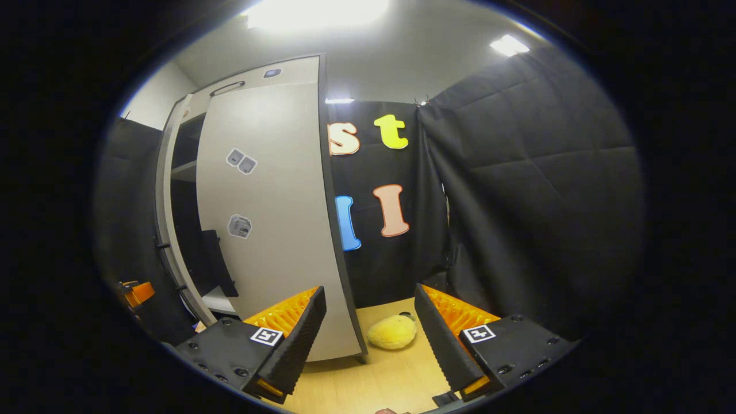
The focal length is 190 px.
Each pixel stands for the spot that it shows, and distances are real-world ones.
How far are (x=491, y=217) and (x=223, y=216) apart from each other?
868mm

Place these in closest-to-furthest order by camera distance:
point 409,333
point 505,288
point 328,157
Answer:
1. point 328,157
2. point 409,333
3. point 505,288

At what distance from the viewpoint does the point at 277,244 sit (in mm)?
257

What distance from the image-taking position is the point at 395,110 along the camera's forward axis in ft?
3.325

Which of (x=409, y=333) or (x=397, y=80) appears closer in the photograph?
(x=409, y=333)

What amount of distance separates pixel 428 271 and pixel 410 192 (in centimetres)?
53.5

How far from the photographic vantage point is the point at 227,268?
0.216 metres

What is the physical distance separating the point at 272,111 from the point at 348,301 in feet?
1.379

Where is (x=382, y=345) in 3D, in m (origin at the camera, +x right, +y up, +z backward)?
(0.046, -0.509, -0.455)

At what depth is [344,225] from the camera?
2.605 feet

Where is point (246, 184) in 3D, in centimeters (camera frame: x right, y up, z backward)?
(-18.6, 4.5, -23.2)

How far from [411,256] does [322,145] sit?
0.913 m

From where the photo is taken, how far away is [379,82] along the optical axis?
3.299 ft

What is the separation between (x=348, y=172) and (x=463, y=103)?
723mm

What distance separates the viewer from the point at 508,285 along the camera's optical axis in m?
0.547

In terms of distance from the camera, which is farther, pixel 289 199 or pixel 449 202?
pixel 449 202

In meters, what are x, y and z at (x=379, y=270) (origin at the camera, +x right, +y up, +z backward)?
(0.055, -0.355, -0.918)

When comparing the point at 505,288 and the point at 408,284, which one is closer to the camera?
the point at 505,288

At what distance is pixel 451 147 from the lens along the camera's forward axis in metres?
0.817

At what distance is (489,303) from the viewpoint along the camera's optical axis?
0.639 meters

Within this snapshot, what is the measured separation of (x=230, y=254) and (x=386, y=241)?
791 mm

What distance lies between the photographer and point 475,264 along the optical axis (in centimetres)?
76.9

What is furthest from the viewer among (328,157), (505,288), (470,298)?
(470,298)
